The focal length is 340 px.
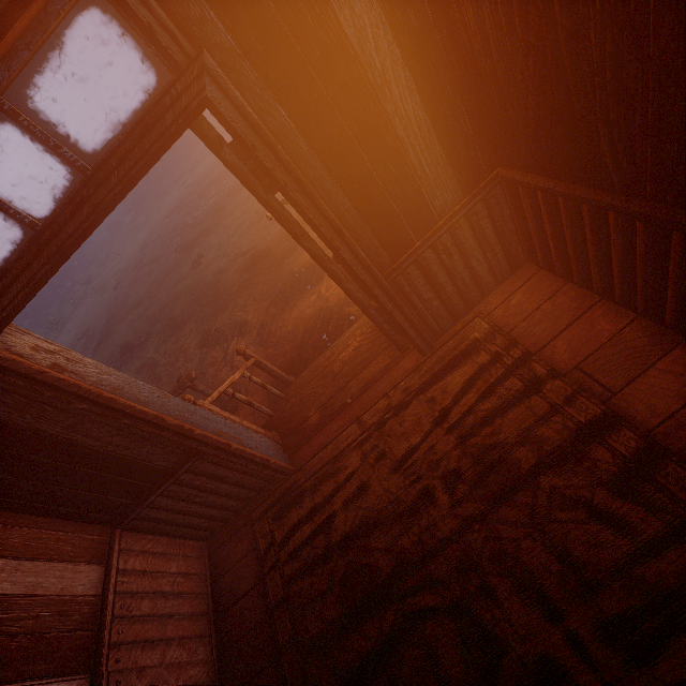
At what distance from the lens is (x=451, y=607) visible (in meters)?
1.87

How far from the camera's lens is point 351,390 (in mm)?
3059

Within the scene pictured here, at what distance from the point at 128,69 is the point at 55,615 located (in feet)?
117

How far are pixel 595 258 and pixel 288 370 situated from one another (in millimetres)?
4157

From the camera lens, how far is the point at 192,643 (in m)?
2.49

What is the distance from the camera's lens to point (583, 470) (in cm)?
184

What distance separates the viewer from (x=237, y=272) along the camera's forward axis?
27.9 feet

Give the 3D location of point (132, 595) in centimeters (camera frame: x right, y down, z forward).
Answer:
(-148, 177, 241)

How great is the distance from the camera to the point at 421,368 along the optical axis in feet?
9.15

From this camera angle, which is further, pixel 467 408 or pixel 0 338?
pixel 467 408

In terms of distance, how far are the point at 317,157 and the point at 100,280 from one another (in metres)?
22.4

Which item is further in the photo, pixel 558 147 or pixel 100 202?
pixel 558 147

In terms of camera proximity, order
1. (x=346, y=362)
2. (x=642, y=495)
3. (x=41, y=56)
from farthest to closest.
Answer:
(x=41, y=56) → (x=346, y=362) → (x=642, y=495)

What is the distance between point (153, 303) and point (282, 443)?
10055 mm

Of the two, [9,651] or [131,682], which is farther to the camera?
[131,682]

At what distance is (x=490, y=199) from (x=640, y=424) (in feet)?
5.17

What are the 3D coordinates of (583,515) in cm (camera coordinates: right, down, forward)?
(123, 88, 175)

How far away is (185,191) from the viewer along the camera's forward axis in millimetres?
18219

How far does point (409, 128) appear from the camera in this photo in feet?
6.08

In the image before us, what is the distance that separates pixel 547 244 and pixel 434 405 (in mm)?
1356

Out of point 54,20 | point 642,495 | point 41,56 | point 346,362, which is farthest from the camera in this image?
point 41,56

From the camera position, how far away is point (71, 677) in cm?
192

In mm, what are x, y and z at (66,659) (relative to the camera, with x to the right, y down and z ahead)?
(-1575, 1807, 1957)
